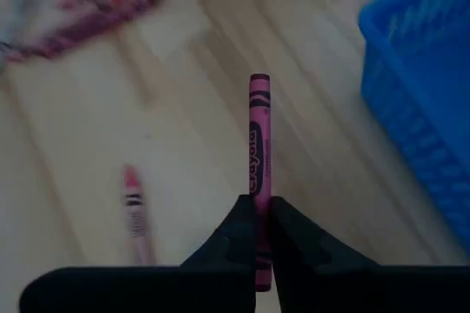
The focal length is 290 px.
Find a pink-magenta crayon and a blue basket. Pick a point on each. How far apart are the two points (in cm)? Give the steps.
Pink-magenta crayon: at (258, 87), depth ≈ 10.8 cm
Blue basket: at (439, 73), depth ≈ 15.3 cm
Offset across the image ≈ 10.4 cm
Depth offset = 15.3 − 10.8 = 4.5 cm
Straight-line distance = √(offset across the image² + depth offset²) = √(10.4² + 4.5²) = 11.3 cm
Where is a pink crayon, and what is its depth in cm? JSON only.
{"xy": [135, 205], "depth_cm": 15.8}
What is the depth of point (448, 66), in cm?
15.3
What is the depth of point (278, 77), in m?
0.168
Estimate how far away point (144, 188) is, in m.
0.165
